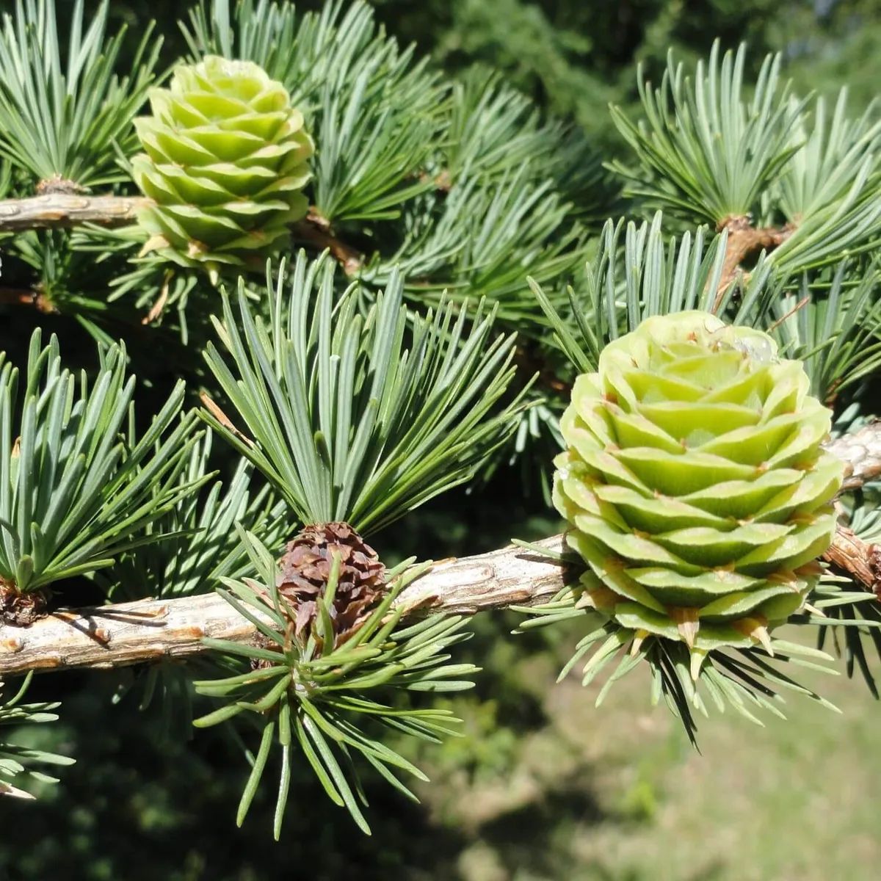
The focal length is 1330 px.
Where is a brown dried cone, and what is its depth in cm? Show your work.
Position in the image: (317, 573)
Opposite edges: (313, 524), (349, 636)
Size in pixels = √((349 - 313)² + (636 - 524)²) = 118 px
Physical size ≈ 1.1 cm
Distance from the camera = focal length · physical size / size in pixels = 1330 · 1.1 / 118 = 12.4 cm
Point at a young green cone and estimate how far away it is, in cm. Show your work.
Position in the image: (696, 484)
Opposite edges: (683, 314), (696, 674)
Size in pixels = √((696 - 683)² + (674 - 314)²) = 360 px
Physical size ≈ 3.1 cm
Distance from the camera = focal length · physical size / size in pixels = 1330 · 3.1 / 360 = 11.5 cm
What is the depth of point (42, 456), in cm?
12.0
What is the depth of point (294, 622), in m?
0.120
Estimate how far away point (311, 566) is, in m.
0.121
